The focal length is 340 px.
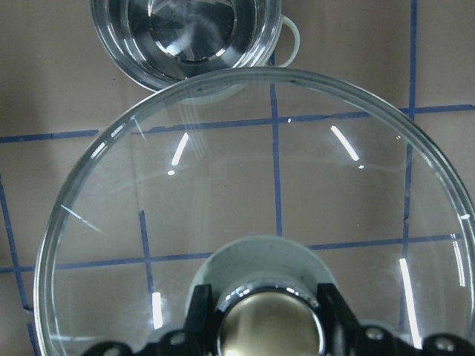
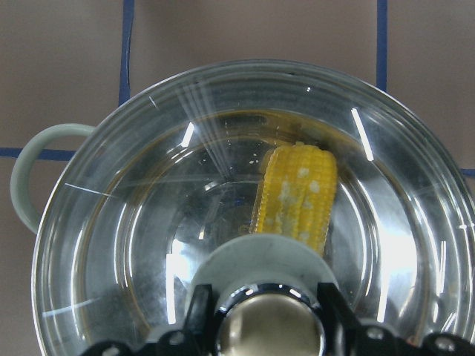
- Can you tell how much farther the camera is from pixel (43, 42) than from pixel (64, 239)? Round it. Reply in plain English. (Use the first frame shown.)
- Around 36 cm, I think.
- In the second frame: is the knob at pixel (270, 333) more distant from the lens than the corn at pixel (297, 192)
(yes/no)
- No
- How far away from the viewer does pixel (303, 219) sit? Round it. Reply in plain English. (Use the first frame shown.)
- Approximately 62 cm.
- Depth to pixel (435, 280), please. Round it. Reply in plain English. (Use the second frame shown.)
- Close to 20 cm.
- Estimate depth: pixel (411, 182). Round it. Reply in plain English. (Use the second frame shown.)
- It's roughly 21 cm from the lens.
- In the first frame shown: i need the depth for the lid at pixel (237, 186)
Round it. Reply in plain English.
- It's roughly 59 cm from the lens.
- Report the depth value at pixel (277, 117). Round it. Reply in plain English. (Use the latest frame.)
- Close to 21 cm.
